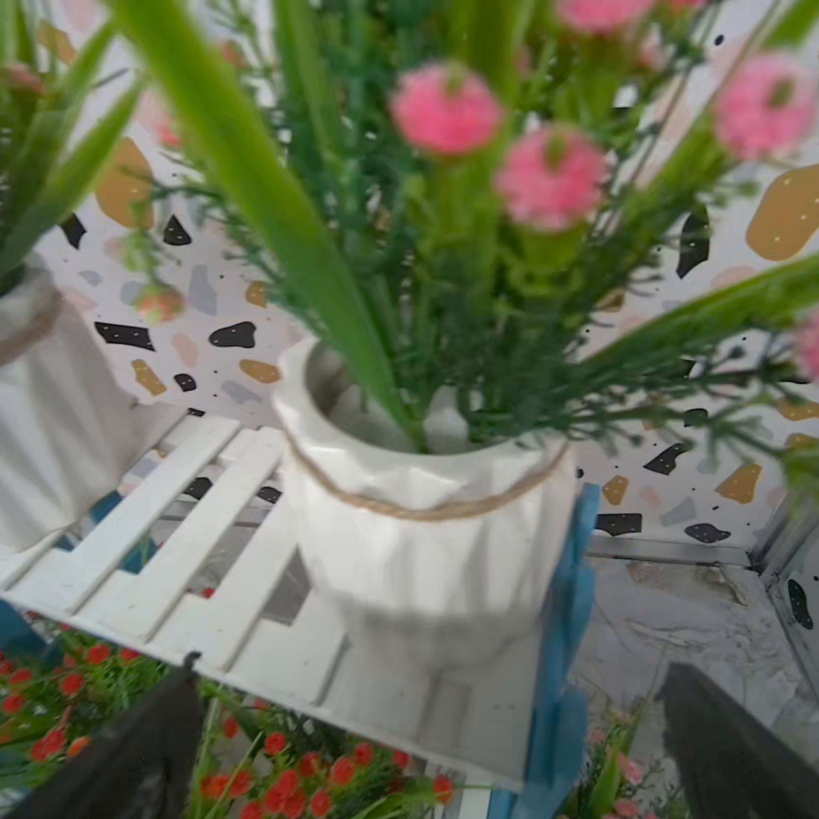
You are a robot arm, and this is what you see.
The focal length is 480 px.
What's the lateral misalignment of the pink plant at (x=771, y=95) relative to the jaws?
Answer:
Right: 35 mm.
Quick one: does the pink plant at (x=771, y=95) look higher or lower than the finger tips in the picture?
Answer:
Higher.
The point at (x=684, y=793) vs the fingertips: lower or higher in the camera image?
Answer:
Lower.
